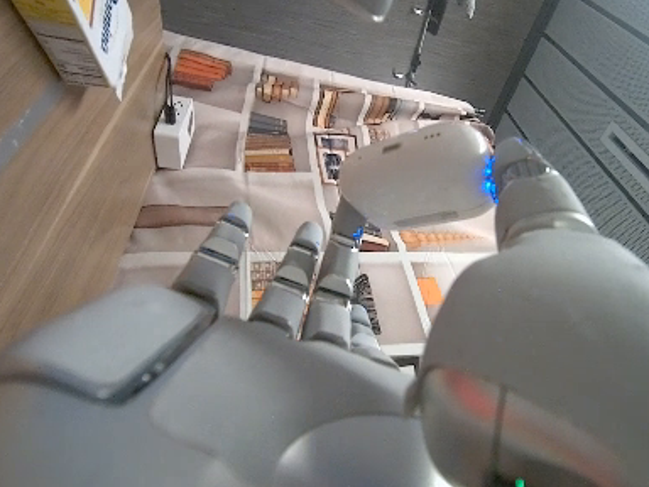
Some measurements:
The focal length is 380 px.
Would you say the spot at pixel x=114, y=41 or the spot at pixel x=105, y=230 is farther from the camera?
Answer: the spot at pixel x=105, y=230
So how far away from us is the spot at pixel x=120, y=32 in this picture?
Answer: 42.9 centimetres
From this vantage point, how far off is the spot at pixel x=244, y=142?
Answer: 85.9 centimetres
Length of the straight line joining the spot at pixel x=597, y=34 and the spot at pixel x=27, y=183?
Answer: 191.0 centimetres
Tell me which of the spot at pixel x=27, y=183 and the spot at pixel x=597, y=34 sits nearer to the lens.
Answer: the spot at pixel x=27, y=183
